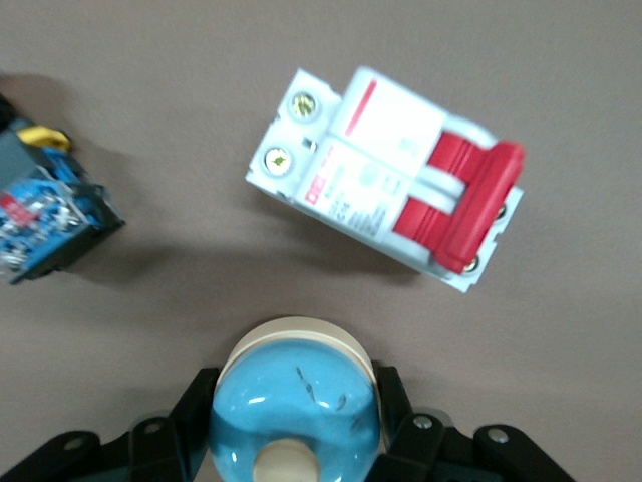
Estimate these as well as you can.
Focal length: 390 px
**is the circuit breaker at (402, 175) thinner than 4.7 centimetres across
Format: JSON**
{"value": true}

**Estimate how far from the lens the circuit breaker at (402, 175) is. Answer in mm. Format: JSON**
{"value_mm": 90}

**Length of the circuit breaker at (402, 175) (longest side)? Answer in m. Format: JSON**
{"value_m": 0.074}

